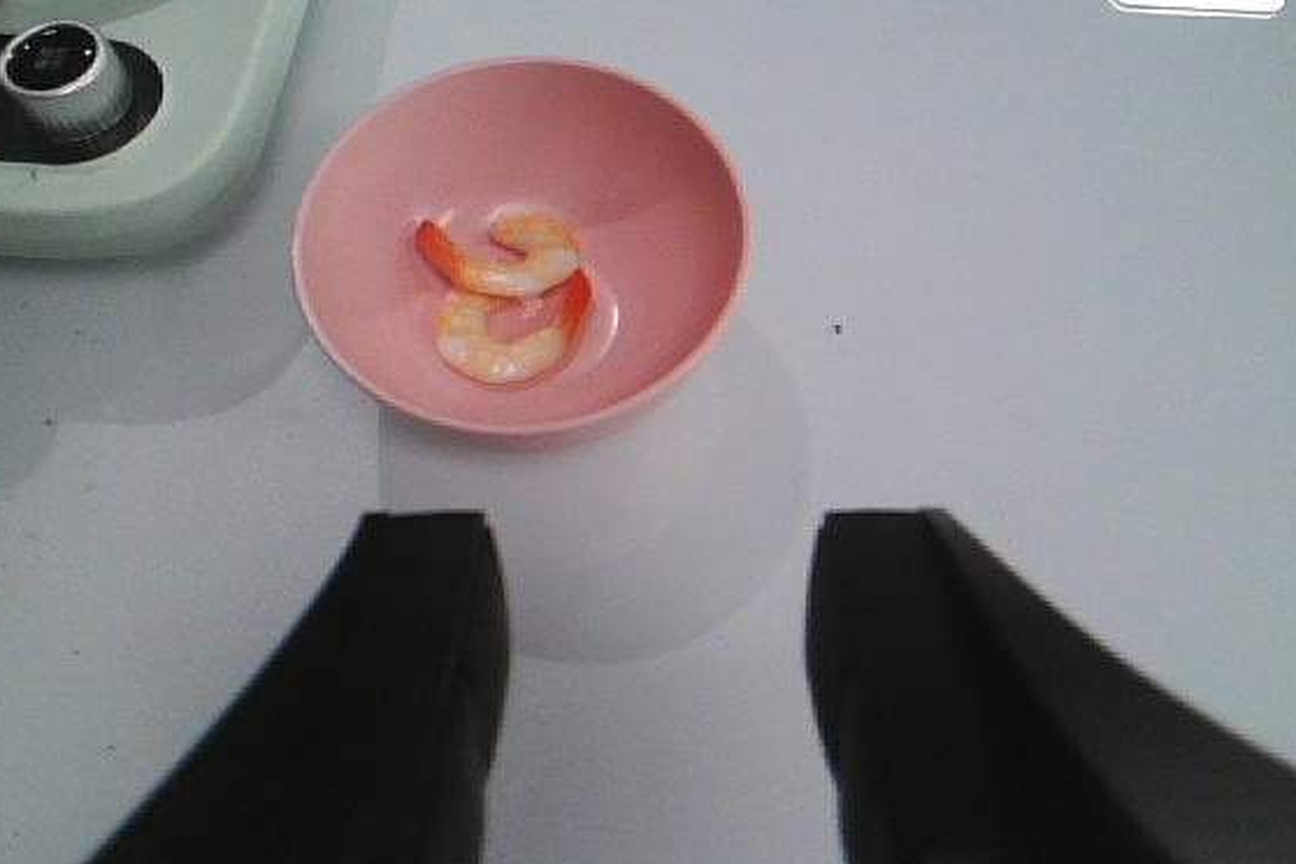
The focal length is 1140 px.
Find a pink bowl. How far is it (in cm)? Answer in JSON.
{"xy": [577, 140], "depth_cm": 38.3}
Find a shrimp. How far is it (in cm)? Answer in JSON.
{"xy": [493, 361], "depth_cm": 36.6}
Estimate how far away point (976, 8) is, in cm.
47.1
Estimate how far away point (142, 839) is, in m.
0.07
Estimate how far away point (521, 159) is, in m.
0.39
